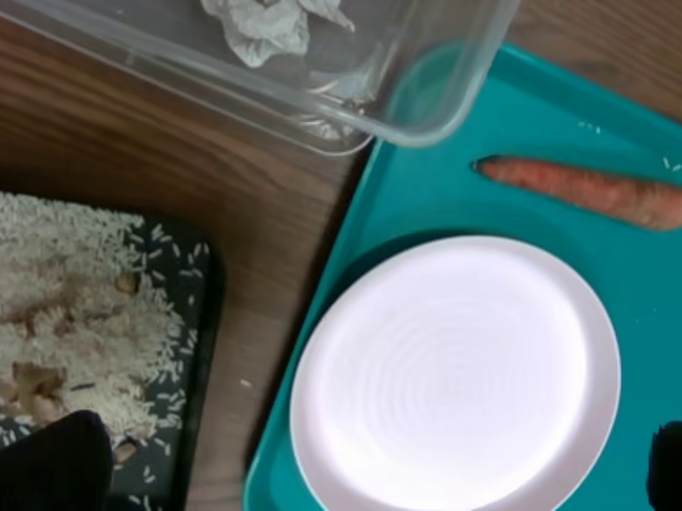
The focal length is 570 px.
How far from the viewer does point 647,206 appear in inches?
11.27

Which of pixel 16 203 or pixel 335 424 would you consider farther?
pixel 335 424

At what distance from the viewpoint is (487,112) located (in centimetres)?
29.0

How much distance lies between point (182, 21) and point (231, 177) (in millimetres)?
74

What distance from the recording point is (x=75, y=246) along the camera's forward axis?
0.901 feet

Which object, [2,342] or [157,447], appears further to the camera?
[157,447]

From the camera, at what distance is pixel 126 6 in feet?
0.839

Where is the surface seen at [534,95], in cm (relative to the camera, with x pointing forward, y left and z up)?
(29.0, -10.2, 8.5)

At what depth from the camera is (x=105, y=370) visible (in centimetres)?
28.5

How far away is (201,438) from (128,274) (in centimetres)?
9.8

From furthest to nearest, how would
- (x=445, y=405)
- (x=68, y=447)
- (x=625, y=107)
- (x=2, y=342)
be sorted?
(x=445, y=405) > (x=625, y=107) > (x=2, y=342) > (x=68, y=447)

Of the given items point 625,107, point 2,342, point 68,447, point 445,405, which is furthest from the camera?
point 445,405

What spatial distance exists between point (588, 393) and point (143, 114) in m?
0.284

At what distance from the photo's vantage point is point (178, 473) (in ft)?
1.013

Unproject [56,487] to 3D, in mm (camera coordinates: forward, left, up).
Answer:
(84, 40, -33)

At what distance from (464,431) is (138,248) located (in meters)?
0.203

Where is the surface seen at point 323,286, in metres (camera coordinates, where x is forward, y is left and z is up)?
(0.286, 0.008, -0.016)

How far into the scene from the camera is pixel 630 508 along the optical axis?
1.176 feet

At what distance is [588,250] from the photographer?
0.315 meters

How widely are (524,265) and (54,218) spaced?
0.762 ft

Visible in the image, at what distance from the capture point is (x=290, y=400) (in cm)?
30.3

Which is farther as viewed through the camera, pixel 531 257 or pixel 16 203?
pixel 531 257

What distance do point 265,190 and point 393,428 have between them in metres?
0.148
